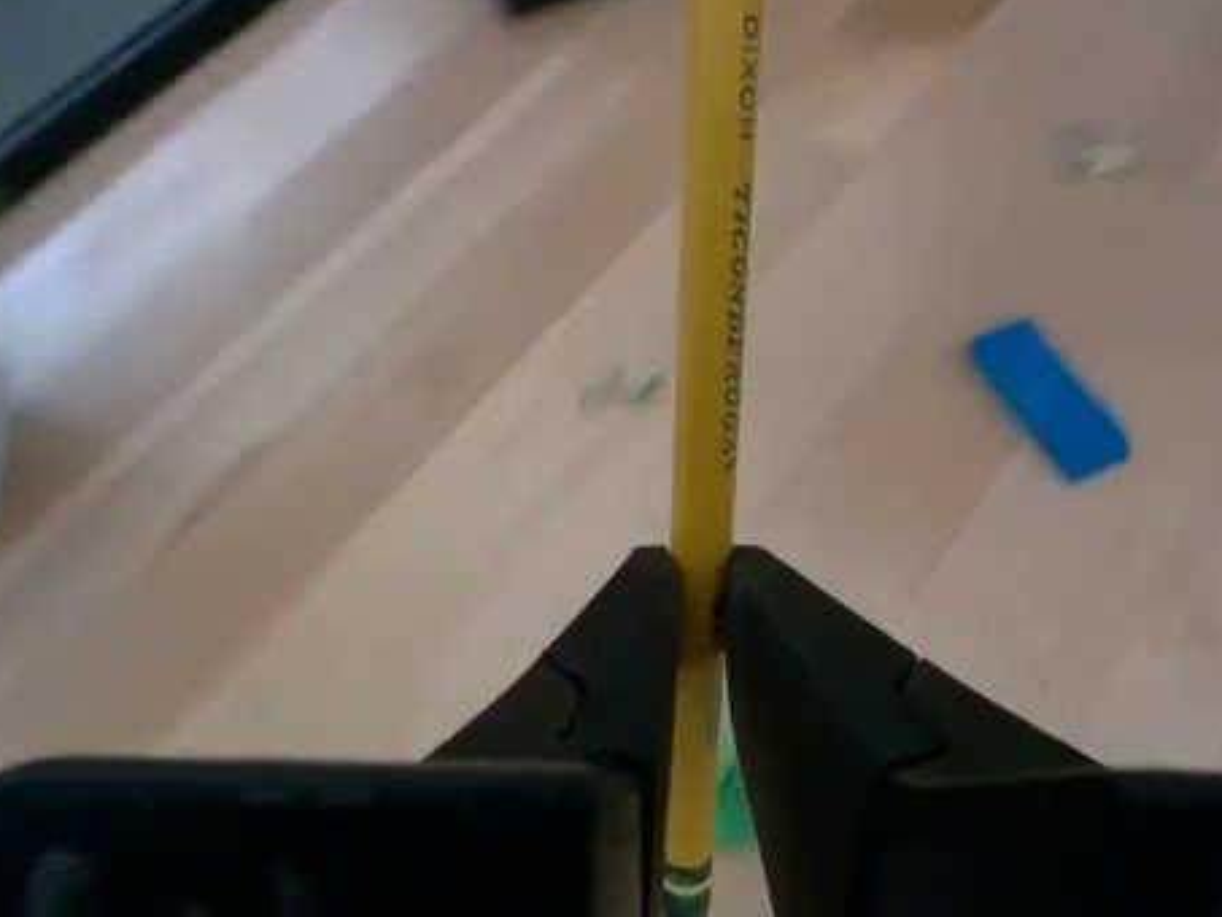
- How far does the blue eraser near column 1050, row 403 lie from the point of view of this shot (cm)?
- 25.6cm.
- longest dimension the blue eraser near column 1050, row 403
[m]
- 0.053m.
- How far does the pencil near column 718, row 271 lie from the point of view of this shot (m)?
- 0.092m.
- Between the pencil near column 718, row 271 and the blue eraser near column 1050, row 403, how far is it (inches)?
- 8.0in.
